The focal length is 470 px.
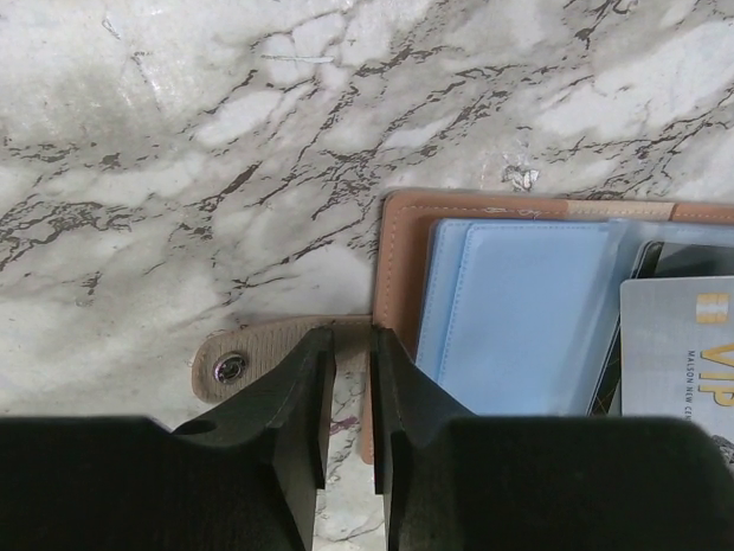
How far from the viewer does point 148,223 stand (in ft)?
0.423

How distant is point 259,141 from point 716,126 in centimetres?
14.6

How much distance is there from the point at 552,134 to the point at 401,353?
0.271 feet

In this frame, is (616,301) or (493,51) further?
(616,301)

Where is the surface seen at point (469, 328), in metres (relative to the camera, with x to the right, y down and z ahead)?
(0.035, 0.018, 0.156)

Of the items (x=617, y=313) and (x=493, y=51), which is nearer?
(x=493, y=51)

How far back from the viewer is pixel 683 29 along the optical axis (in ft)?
0.442

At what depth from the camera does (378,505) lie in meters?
0.191

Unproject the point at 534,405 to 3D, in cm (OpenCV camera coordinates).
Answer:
(6.4, 5.0, 17.5)

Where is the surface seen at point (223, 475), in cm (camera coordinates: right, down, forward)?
(-1.5, 2.1, 4.8)

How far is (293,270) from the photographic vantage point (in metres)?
0.142

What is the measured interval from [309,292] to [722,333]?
13.8cm

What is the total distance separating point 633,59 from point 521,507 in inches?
5.89

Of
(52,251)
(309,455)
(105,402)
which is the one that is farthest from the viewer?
(105,402)

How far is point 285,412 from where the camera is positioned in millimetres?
80

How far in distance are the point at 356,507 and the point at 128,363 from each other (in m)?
0.107

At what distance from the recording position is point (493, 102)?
13.3cm

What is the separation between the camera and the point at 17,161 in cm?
11.7

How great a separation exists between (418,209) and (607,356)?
0.306 ft

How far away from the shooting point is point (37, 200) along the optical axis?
0.121 meters

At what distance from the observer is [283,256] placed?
0.459ft

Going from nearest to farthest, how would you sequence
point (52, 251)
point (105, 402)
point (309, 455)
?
point (309, 455)
point (52, 251)
point (105, 402)

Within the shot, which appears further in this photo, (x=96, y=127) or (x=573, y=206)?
(x=573, y=206)
